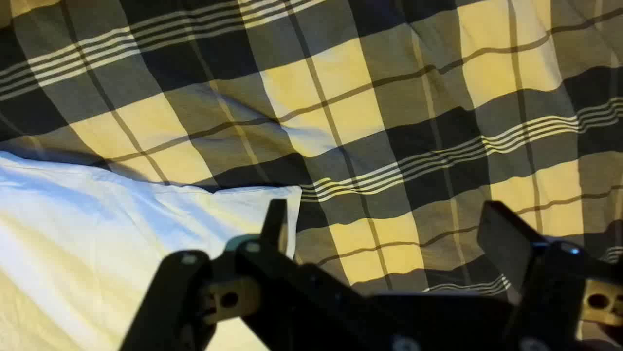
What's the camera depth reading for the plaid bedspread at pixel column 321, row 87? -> 53.2cm
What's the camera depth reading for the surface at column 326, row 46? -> 50.6cm
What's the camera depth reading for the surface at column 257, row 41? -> 50.0cm
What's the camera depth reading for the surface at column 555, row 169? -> 61.8cm
